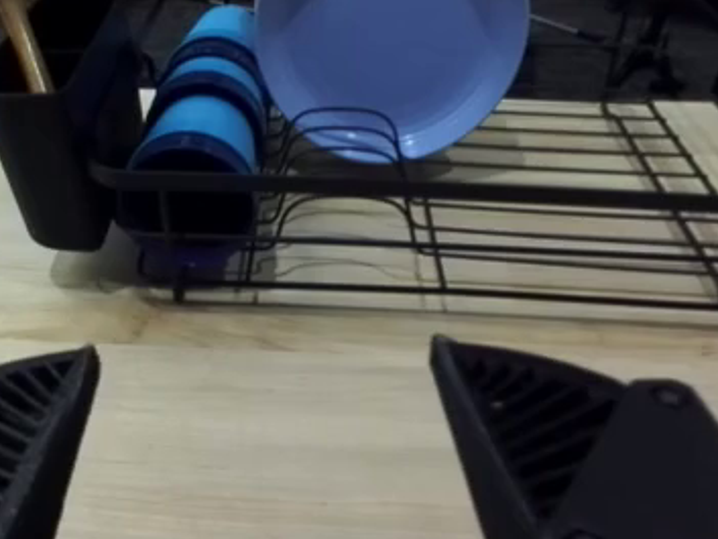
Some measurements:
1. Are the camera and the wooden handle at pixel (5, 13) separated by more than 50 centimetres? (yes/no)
no
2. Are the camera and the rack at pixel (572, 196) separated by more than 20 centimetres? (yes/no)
yes
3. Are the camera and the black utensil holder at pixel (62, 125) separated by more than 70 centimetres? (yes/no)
no
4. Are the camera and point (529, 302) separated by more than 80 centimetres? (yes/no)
no
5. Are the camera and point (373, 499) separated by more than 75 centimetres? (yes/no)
no
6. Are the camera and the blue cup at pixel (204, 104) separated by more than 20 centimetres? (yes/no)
yes
